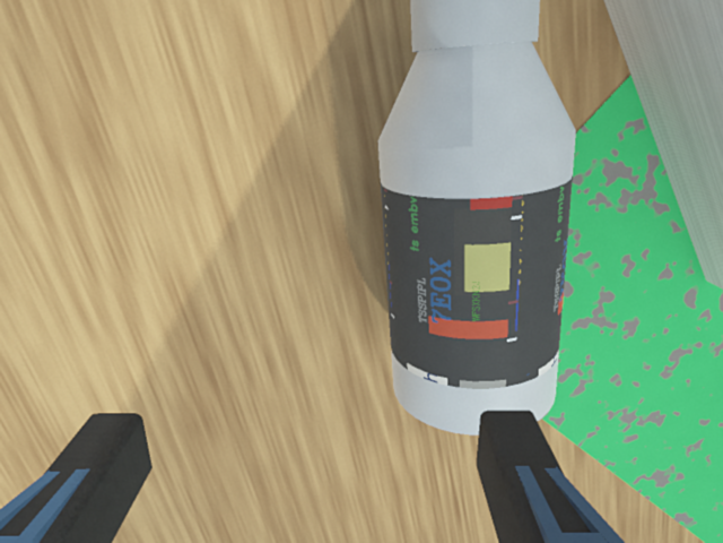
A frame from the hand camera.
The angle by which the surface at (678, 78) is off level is 90 deg.
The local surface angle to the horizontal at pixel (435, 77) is 53 deg.
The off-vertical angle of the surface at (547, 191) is 63 deg.
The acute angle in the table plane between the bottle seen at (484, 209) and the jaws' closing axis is 86 deg.
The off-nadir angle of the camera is 22 deg.
